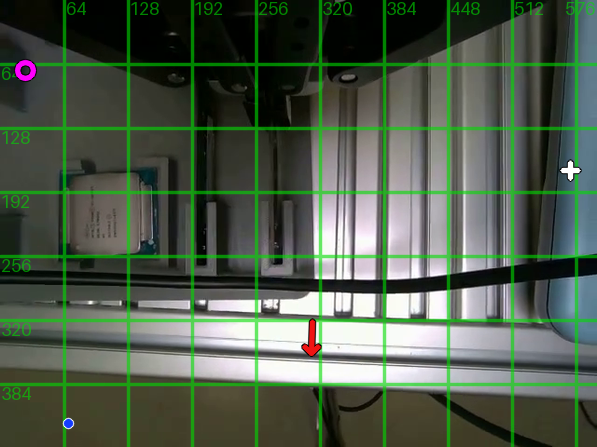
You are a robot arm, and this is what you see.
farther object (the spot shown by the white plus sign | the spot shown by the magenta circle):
the spot shown by the magenta circle
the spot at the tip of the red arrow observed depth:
0.20 m
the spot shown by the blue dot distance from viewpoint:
1.08 m
